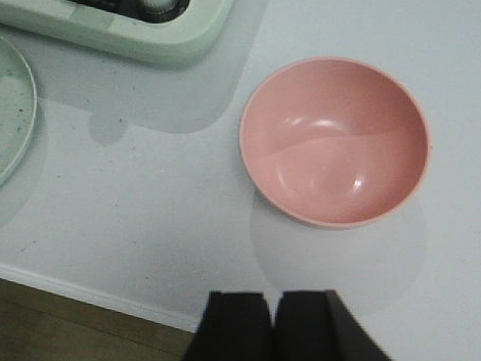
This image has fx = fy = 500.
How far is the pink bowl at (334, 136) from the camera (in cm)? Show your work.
Real size ≈ 13.3 cm
Opposite edges: (269, 76), (397, 205)
Size in pixels = sqrt((397 - 269)^2 + (205 - 76)^2) = 182 px
Distance from the camera = focal length * real size / size in pixels = 500 * 13.3 / 182 = 36.5 cm
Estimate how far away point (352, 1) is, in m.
0.475
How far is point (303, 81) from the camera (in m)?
0.393
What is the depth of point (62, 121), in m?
0.416
